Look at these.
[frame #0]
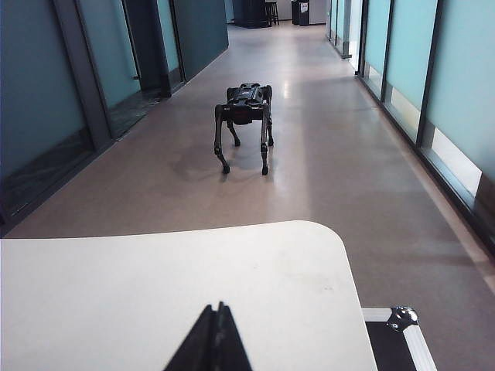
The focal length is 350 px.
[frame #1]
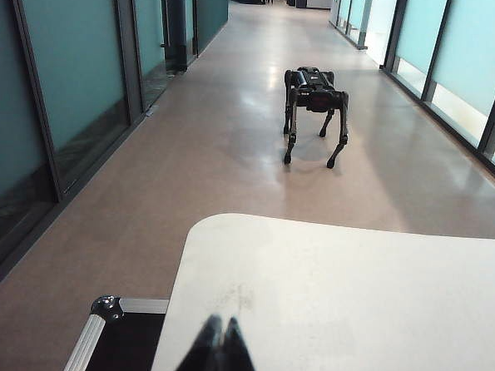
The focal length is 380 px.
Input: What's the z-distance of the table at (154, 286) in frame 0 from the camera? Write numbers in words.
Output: thirty-four centimetres
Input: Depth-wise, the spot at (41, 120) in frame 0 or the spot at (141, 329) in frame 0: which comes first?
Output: the spot at (141, 329) in frame 0
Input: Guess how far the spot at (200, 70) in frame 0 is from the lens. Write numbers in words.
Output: four hundred nine centimetres
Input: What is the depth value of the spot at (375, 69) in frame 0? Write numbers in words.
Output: two hundred seventy-four centimetres
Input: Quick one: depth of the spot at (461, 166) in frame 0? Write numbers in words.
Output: one hundred fifty-nine centimetres
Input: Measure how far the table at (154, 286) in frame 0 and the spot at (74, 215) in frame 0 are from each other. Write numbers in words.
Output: one hundred fifty-four centimetres
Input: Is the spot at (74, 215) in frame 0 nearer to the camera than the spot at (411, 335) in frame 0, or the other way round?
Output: the spot at (411, 335) in frame 0
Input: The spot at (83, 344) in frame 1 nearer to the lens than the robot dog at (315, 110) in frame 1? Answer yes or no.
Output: yes
